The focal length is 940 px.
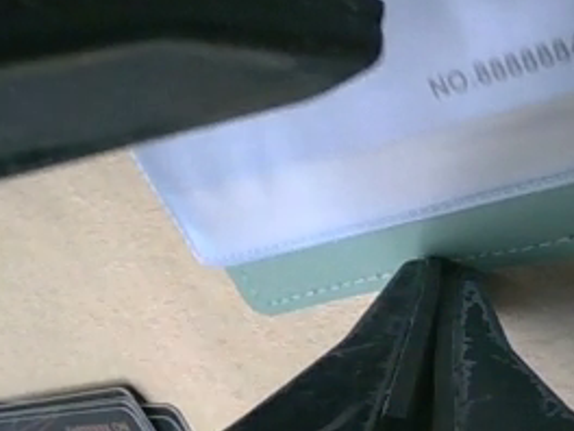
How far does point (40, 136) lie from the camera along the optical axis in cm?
8.4

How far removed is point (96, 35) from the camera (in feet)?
0.23

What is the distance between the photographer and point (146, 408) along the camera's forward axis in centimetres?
22.6

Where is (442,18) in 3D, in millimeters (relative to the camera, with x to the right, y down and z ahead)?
(19, -24, 113)

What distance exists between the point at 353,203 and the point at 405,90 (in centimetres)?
2.4

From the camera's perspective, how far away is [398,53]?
0.393 ft

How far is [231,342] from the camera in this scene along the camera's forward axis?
196 millimetres

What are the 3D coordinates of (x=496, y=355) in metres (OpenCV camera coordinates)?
(0.023, 0.015, 0.101)

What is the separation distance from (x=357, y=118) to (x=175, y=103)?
48mm

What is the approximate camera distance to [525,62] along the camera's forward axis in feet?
0.36

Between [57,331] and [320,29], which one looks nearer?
[320,29]

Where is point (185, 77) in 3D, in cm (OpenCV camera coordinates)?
(-0.8, -1.2, 8.1)

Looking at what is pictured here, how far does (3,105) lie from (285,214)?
7.9cm

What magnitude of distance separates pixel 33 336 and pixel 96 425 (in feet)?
0.09

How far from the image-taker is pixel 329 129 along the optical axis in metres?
0.14

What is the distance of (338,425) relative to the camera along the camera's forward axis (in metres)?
0.09

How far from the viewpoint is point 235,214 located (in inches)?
6.19

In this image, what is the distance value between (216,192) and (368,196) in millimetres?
29

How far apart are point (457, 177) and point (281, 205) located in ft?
0.11
